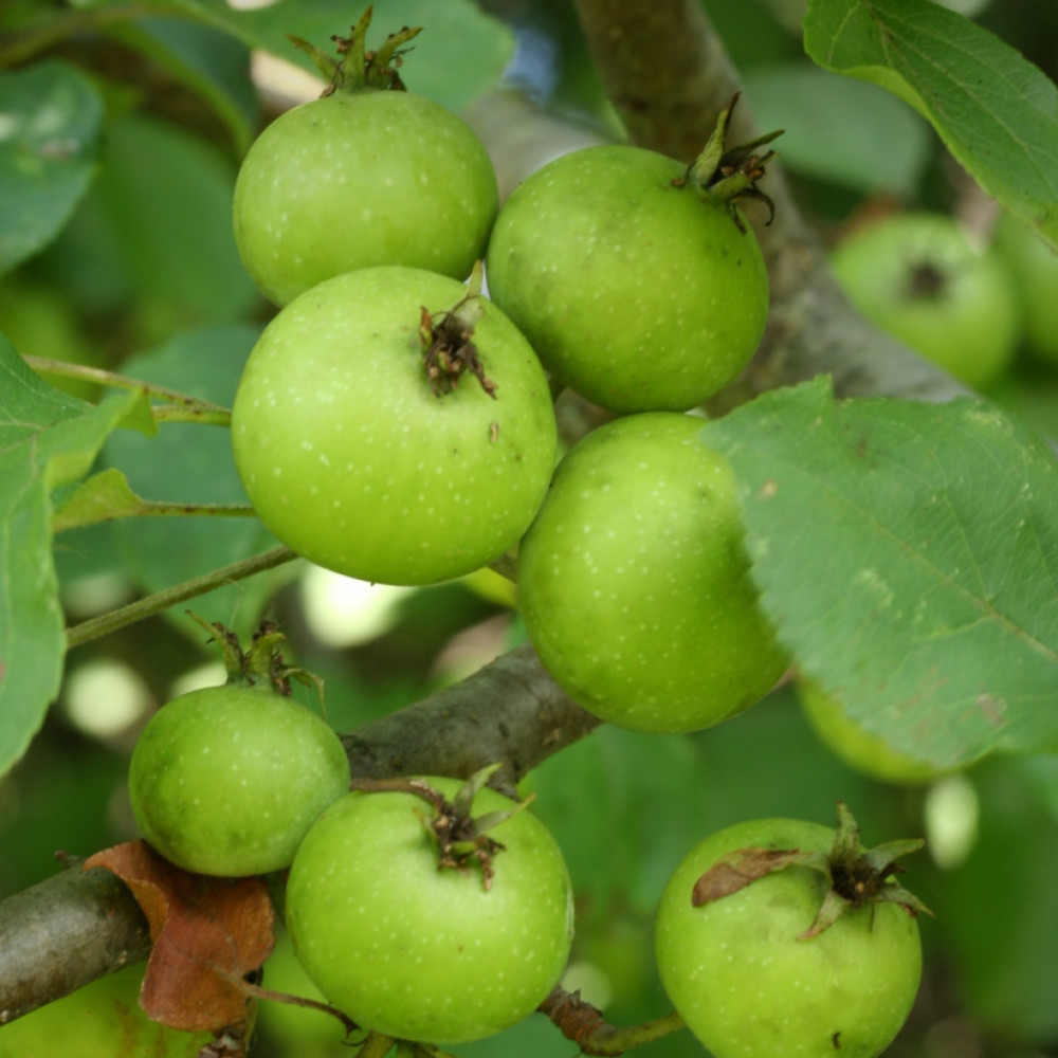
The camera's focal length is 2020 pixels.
What's the span of the green apple at [933, 293] along its longest direction in m? Return JSON.
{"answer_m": 0.039}
Checking: how far is the green apple at [933, 293] from my camera right now in m? Return JSON.
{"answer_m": 0.385}
